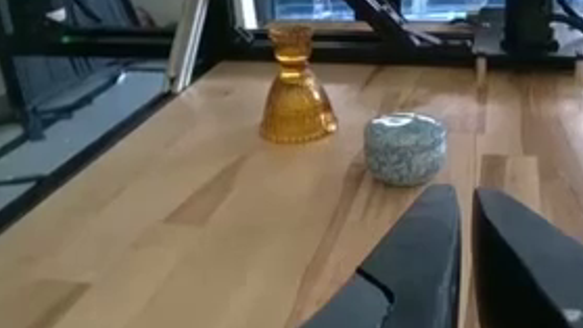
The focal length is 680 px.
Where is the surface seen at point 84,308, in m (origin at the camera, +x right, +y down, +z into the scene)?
(-0.112, 0.079, 0.411)

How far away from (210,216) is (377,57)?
35.4 centimetres

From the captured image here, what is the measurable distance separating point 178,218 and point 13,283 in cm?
10.5

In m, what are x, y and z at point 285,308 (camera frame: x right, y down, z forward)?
(-0.001, 0.079, 0.390)

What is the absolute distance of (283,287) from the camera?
1.340ft

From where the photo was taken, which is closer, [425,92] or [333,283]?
[333,283]

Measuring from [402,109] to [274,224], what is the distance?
219 millimetres

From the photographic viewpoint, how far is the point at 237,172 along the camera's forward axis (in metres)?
0.55

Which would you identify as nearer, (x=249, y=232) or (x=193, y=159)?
(x=249, y=232)

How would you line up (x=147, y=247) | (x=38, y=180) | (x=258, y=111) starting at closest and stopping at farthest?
(x=147, y=247), (x=38, y=180), (x=258, y=111)

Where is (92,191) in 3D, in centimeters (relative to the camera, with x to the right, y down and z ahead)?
(-14.4, 1.8, 54.2)

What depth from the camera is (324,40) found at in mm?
811

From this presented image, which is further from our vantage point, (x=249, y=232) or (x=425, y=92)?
(x=425, y=92)

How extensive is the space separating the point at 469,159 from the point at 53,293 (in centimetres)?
30.6

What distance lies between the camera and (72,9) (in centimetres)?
94.3

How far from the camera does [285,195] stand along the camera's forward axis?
50.9 cm

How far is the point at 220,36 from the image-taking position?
81.1cm

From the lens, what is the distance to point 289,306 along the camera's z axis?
39.2 cm

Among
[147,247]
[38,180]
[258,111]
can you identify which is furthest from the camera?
[258,111]

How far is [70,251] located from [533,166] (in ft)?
1.10

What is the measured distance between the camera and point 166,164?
0.58 meters

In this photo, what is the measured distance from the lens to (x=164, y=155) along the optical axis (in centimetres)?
59.1

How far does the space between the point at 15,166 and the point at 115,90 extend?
0.18 meters
